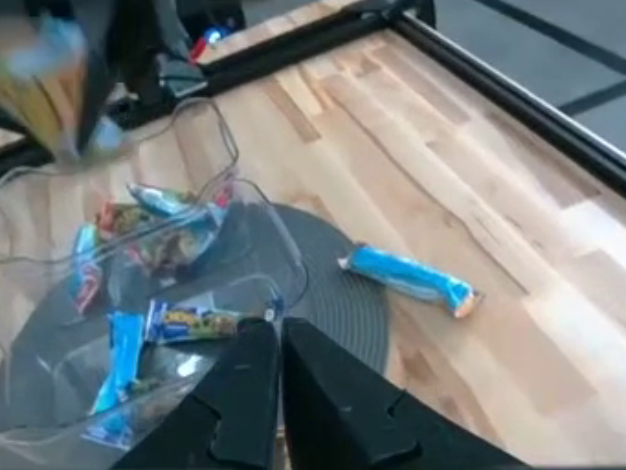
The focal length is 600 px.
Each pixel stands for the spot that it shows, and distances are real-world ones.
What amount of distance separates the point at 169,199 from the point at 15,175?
36.5 cm

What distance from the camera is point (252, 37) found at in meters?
0.981

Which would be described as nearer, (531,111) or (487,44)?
(531,111)

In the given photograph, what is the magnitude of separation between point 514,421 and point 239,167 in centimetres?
42.7

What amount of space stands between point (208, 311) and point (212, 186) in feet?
0.521

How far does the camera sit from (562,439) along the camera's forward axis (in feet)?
1.357

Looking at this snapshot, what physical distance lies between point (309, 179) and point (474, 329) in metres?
0.267

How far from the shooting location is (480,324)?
19.39 inches

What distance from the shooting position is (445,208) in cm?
60.0

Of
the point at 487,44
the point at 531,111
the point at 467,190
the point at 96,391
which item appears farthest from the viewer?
the point at 487,44

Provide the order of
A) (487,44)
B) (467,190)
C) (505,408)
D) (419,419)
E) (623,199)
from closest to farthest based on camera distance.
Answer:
(419,419) → (505,408) → (623,199) → (467,190) → (487,44)

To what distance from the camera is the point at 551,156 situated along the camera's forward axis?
2.042 feet

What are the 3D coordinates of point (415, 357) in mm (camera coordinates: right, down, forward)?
(78, 96, 481)

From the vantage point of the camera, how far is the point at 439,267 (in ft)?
1.789

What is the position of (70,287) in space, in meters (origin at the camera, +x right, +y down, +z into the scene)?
(-0.252, 0.054, 0.594)

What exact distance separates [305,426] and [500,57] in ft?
8.321

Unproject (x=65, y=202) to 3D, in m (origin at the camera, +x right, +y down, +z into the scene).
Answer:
(-0.323, -0.042, 0.745)

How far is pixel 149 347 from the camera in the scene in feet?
1.719

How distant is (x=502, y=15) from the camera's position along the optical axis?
2.666 metres

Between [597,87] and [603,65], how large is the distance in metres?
0.148

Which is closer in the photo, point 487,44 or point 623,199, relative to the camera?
point 623,199

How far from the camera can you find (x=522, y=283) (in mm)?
514

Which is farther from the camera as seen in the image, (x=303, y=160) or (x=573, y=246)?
(x=303, y=160)
